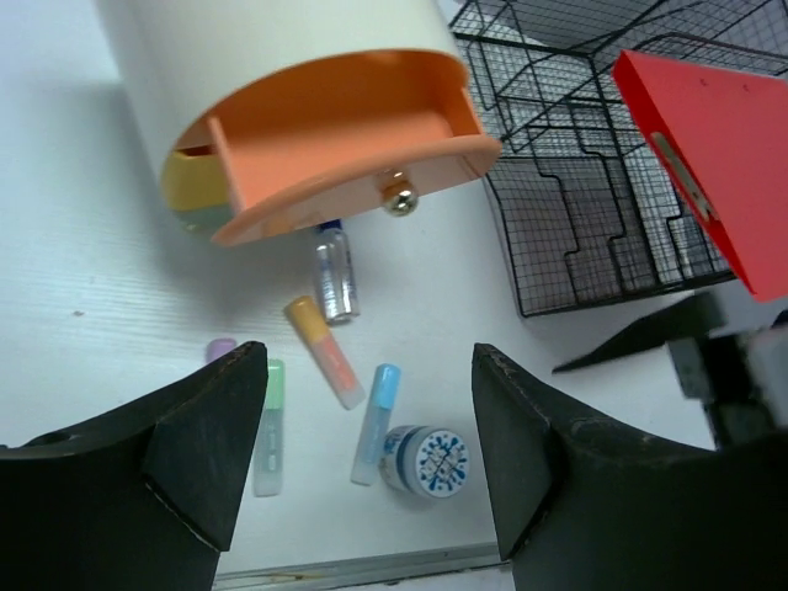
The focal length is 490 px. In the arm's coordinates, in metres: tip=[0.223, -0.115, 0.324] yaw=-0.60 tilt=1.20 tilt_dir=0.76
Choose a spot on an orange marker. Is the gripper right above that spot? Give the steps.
Orange marker: at (302, 310)
Where the gripper would land: (208, 401)
Error right in the picture: about 0.075 m
Error up in the picture: about 0.088 m
Picture right, in the arm's axes = (cos(yaw), sin(yaw)) = (cos(-0.60), sin(-0.60)) = (0.825, -0.565)
Picture up, in the arm's axes = (-sin(yaw), cos(yaw)) = (0.565, 0.825)
Move = error right * picture right + error up * picture up = 0.075 * (0.825, -0.565) + 0.088 * (0.565, 0.825) = (0.112, 0.030) m
New position = tip + move = (0.223, -0.115) + (0.112, 0.030) = (0.335, -0.085) m
Distance to move = sqrt(0.112^2 + 0.030^2) = 0.116 m
Lined up (within 0.02 m)? 0.116 >= 0.02, so no
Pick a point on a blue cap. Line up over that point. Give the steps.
Blue cap: at (387, 374)
Where the gripper would land: (208, 401)
Error right in the picture: about 0.169 m
Error up in the picture: about 0.033 m
Picture right, in the arm's axes = (cos(yaw), sin(yaw)) = (cos(-0.60), sin(-0.60)) = (0.825, -0.565)
Picture up, in the arm's axes = (-sin(yaw), cos(yaw)) = (0.565, 0.825)
Move = error right * picture right + error up * picture up = 0.169 * (0.825, -0.565) + 0.033 * (0.565, 0.825) = (0.158, -0.068) m
New position = tip + move = (0.223, -0.115) + (0.158, -0.068) = (0.381, -0.183) m
Distance to move = sqrt(0.158^2 + (-0.068)^2) = 0.172 m
Lined up before the move (within 0.02 m)? 0.172 >= 0.02, so no
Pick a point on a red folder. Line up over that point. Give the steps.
Red folder: at (712, 122)
Where the gripper would land: (208, 401)
Error right in the picture: about 0.371 m
Error up in the picture: about 0.248 m
Picture right, in the arm's axes = (cos(yaw), sin(yaw)) = (cos(-0.60), sin(-0.60)) = (0.825, -0.565)
Picture up, in the arm's axes = (-sin(yaw), cos(yaw)) = (0.565, 0.825)
Move = error right * picture right + error up * picture up = 0.371 * (0.825, -0.565) + 0.248 * (0.565, 0.825) = (0.446, -0.005) m
New position = tip + move = (0.223, -0.115) + (0.446, -0.005) = (0.669, -0.120) m
Distance to move = sqrt(0.446^2 + (-0.005)^2) = 0.446 m
Lined up before the move (within 0.02 m)? 0.446 >= 0.02, so no
